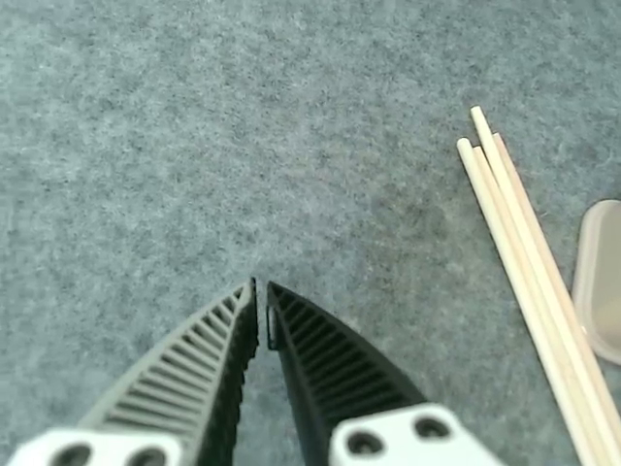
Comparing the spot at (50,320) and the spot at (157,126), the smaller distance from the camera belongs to the spot at (50,320).
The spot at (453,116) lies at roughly 18.7 cm from the camera.
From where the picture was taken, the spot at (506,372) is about 15.9 cm away.
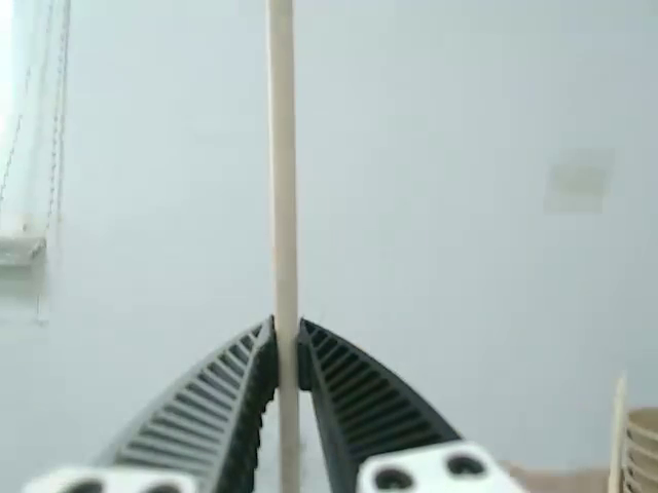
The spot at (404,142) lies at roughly 53.8 cm from the camera.
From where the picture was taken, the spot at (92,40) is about 52.2 cm away.
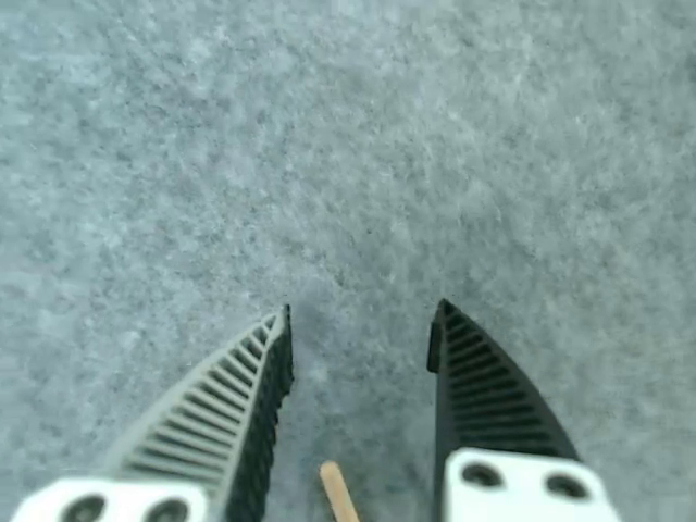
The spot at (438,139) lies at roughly 14.3 cm from the camera.
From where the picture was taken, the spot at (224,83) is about 13.0 cm away.
